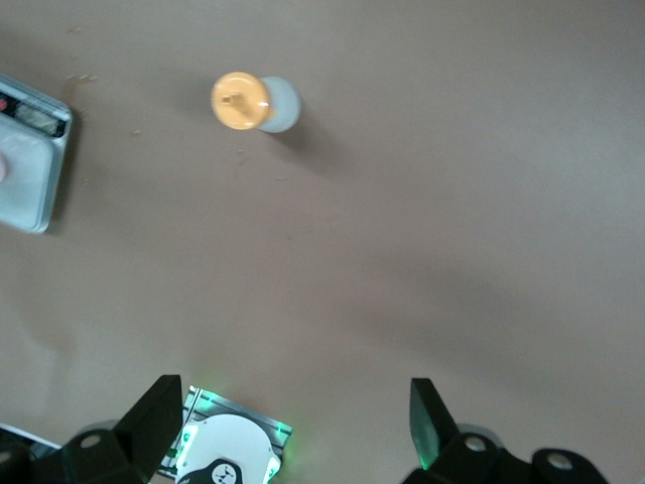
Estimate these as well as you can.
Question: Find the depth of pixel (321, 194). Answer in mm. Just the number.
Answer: 557

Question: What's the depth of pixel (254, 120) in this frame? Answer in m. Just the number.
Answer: 0.376

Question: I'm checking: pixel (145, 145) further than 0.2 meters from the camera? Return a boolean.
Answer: True

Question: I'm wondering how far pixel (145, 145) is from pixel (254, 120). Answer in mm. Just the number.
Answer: 262

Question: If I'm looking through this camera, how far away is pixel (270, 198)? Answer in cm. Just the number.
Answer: 56.5

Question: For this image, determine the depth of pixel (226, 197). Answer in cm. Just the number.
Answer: 57.0

